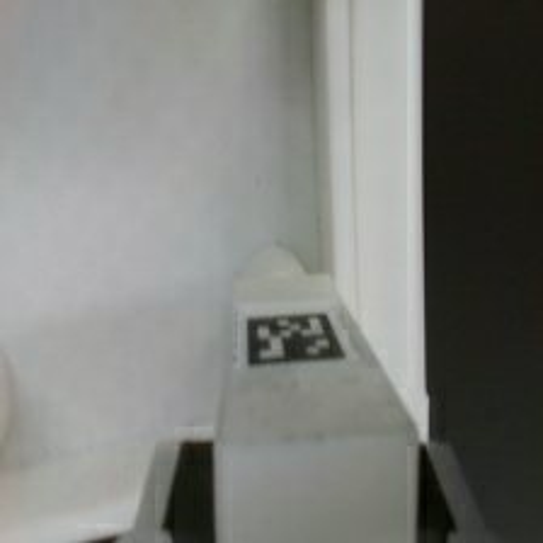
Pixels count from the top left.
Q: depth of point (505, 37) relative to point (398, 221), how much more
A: around 2.3 cm
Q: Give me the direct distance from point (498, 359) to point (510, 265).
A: around 2.2 cm
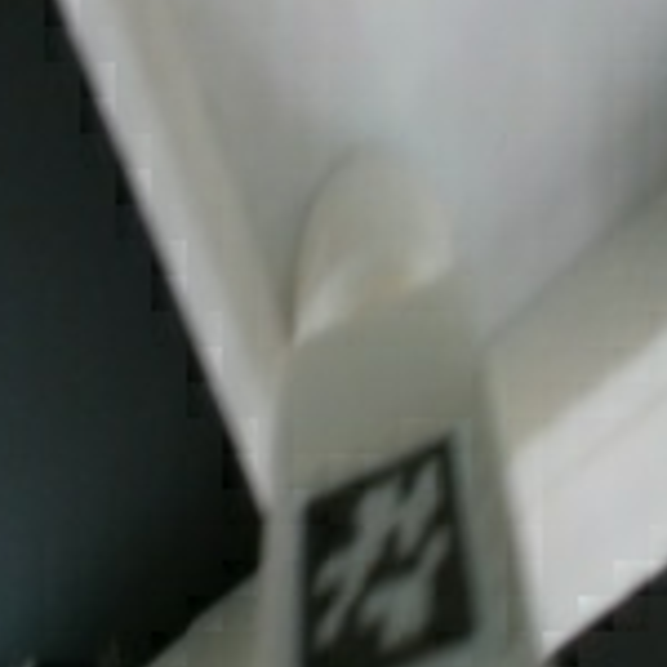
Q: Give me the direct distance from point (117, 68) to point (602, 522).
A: around 9.9 cm
